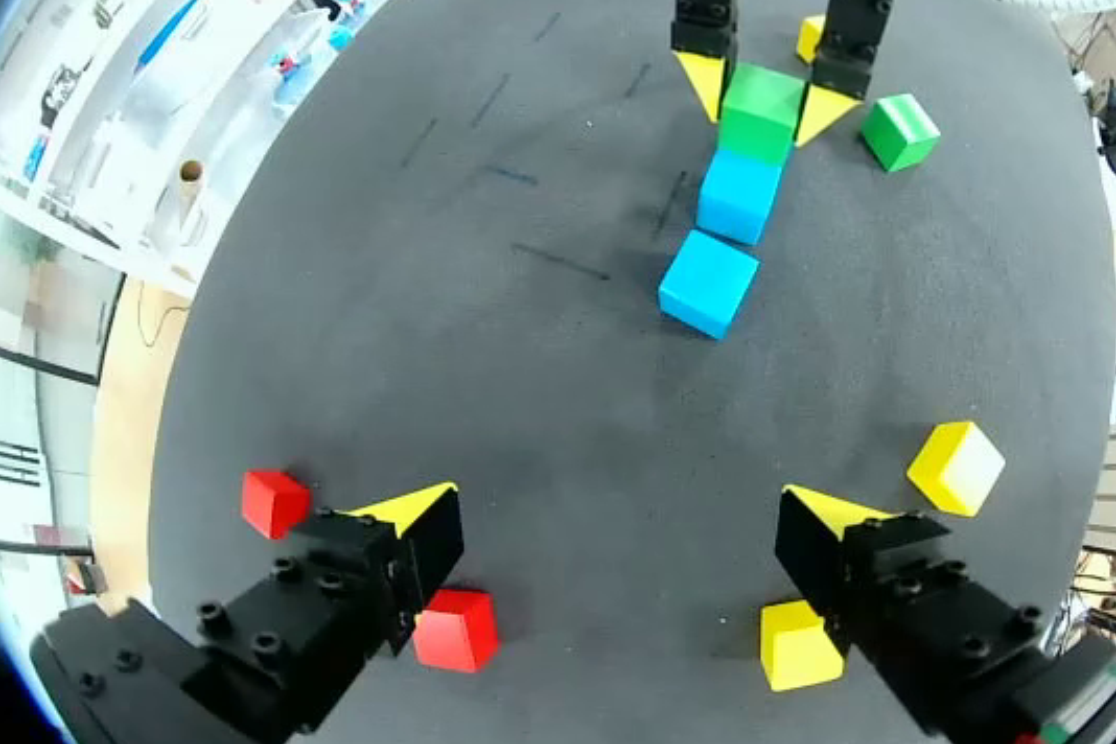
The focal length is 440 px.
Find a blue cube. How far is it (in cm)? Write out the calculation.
Location: (703, 291)
Edge pixels: (672, 266), (741, 301)
Apparent size = √((741 - 672)² + (301 - 266)²) = 77 px
Real size ≈ 3.0 cm
Depth = focal length × real size / apparent size = 440 × 3.0 / 77 = 17.1 cm
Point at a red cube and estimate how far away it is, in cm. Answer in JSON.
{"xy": [456, 625], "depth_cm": 14.3}
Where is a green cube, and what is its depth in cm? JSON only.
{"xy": [901, 132], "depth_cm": 17.1}
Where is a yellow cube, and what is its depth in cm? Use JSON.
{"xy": [958, 467], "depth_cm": 13.4}
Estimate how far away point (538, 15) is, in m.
0.257
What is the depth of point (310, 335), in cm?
21.6
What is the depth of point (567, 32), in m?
0.248
